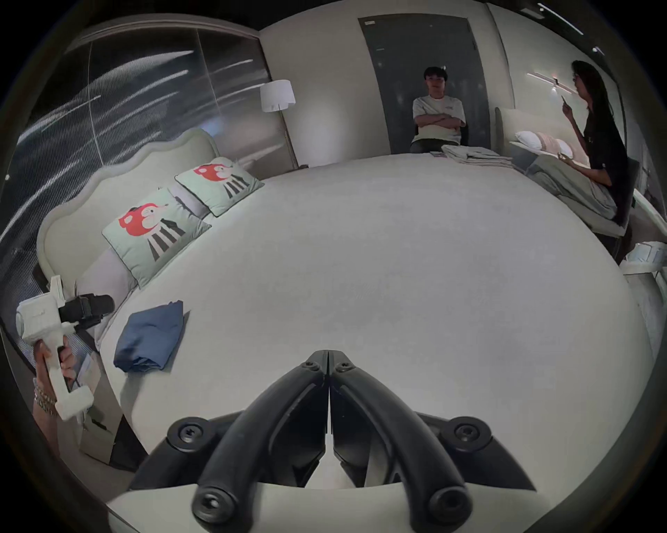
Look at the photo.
depth to the point at column 387, row 212: 0.457 m.
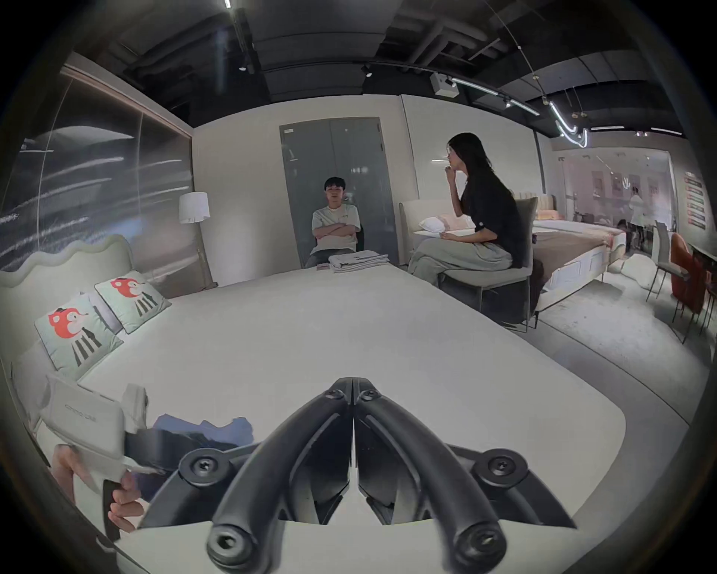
depth to the point at column 399, row 373: 0.350 m.
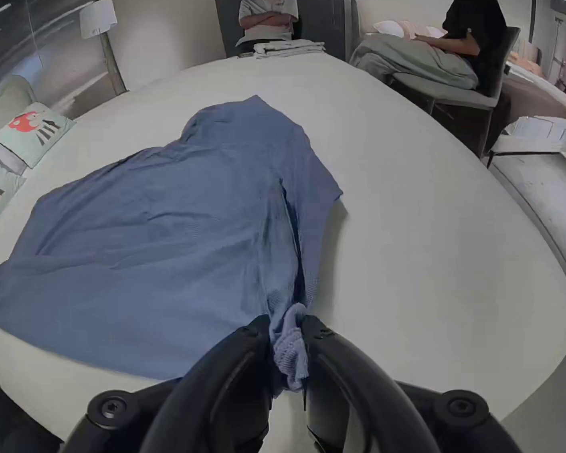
depth to the point at column 432, row 381: 0.117 m.
